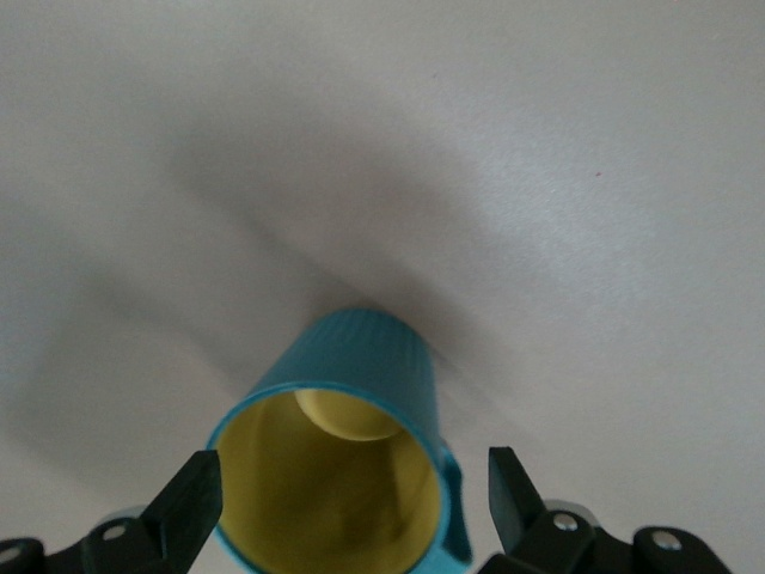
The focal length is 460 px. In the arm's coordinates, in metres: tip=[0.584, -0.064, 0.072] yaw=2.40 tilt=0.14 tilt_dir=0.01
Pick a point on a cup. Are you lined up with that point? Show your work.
Cup: at (343, 477)
Where the gripper would land: (376, 381)
Offset right in the image: about -0.012 m
Offset up in the image: about -0.034 m
Image right, in the arm's axes = (cos(yaw), sin(yaw)) = (cos(2.40), sin(2.40)) = (-0.737, 0.675)
Image up, in the arm's axes = (-sin(yaw), cos(yaw)) = (-0.675, -0.737)
Move = offset right * image right + offset up * image up = -0.012 * (-0.737, 0.675) + (-0.034) * (-0.675, -0.737) = (0.032, 0.017) m
Goal = tip + move = (0.584, -0.064) + (0.032, 0.017) = (0.616, -0.047) m
Length of the move = sqrt(0.032^2 + 0.017^2) = 0.036 m
Lined up (within 0.02 m)? 0.036 >= 0.02, so no
